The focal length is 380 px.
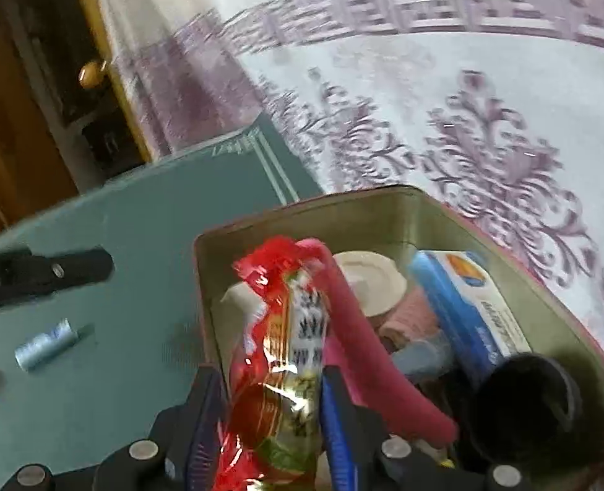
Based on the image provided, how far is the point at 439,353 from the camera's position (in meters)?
0.187

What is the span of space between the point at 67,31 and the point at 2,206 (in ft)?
7.612

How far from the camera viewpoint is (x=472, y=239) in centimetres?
24.1

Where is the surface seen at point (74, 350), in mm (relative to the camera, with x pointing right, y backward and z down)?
(-210, -297, 95)

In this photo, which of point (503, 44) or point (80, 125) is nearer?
point (503, 44)

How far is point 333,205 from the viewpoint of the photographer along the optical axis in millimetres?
291

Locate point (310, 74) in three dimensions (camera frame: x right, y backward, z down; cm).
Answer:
(1.0, -29.4, -14.2)

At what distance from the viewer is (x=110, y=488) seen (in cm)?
5.6

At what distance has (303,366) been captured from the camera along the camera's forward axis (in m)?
0.107

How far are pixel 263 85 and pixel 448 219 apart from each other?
1.065ft

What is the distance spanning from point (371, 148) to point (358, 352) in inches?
7.61

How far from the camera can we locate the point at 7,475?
18.9 centimetres

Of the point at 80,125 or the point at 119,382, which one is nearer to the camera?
the point at 119,382

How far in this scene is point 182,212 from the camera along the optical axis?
0.463m

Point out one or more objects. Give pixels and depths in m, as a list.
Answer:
- red snack packet (278, 353): 0.109 m
- wooden door (13, 93): 1.597 m

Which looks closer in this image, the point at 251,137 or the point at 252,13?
the point at 252,13

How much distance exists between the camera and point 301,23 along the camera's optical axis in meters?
0.260

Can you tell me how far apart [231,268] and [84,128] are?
10.816 ft
